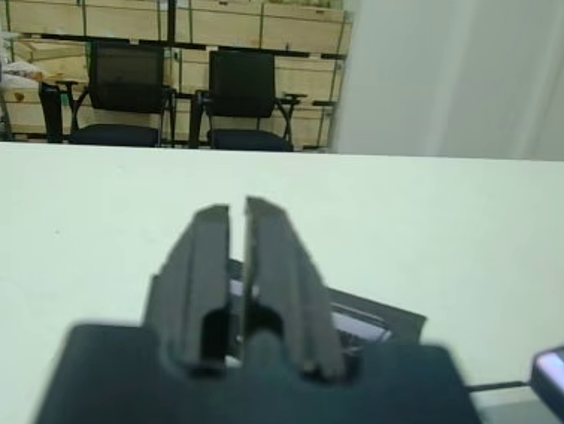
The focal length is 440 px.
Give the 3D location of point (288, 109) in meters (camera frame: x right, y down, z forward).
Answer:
(0.036, -0.639, 2.860)

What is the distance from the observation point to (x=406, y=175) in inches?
24.38

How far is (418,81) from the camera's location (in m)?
2.876

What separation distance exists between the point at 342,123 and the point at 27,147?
2478 millimetres

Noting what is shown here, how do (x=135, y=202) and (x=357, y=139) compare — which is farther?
(x=357, y=139)

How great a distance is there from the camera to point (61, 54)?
2.590 m

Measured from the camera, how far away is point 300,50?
9.410ft

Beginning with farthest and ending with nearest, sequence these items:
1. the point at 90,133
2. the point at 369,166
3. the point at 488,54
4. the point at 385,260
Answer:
1. the point at 488,54
2. the point at 90,133
3. the point at 369,166
4. the point at 385,260

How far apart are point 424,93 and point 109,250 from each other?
287.5 centimetres

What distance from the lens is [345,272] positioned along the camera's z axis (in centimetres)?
31.1

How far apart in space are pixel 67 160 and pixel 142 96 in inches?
84.49

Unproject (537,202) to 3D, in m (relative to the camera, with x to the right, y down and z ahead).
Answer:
(0.295, -0.009, 0.553)

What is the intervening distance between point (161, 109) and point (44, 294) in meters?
2.487

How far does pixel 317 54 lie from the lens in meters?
2.902

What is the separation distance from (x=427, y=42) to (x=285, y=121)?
0.929m

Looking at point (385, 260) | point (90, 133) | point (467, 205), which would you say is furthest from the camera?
point (90, 133)

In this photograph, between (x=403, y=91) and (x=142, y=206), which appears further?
(x=403, y=91)

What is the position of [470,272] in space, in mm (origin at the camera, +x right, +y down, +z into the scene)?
(136, 45, 336)

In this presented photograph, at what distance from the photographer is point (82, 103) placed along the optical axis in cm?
252.0

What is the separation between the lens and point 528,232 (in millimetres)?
443

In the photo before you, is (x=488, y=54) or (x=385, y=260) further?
(x=488, y=54)

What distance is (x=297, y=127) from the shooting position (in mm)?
2983

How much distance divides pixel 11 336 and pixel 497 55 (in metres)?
3.166
